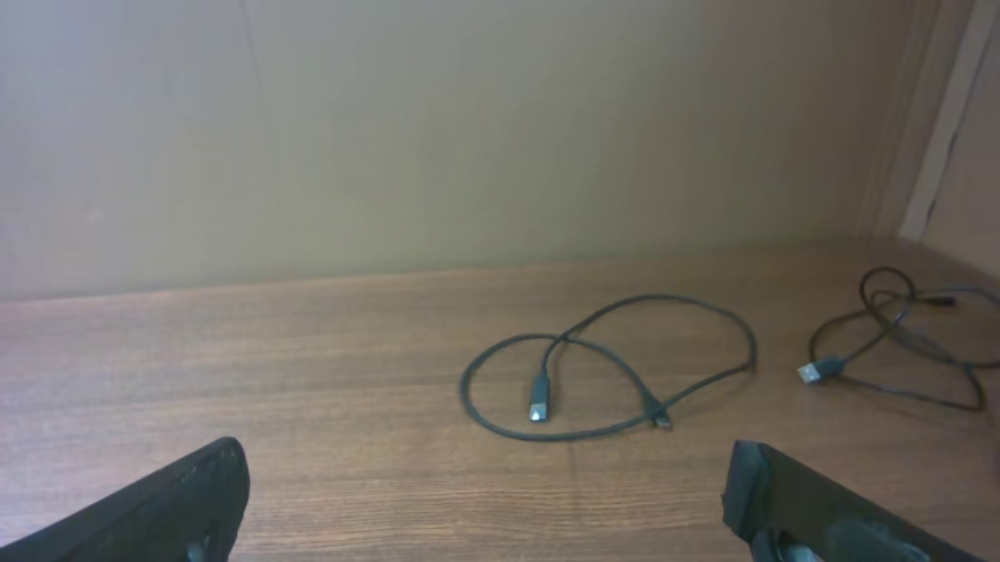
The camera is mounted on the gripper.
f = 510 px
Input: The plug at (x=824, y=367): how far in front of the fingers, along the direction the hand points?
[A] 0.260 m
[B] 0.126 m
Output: [A]
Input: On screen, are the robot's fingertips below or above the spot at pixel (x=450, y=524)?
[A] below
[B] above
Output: [B]
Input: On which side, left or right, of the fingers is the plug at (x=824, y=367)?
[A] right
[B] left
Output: [A]
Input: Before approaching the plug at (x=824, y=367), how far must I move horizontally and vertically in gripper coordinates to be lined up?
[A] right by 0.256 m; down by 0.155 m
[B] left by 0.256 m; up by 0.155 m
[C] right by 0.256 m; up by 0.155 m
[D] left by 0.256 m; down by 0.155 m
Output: [A]
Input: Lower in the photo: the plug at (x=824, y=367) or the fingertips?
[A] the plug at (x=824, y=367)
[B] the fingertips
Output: [B]
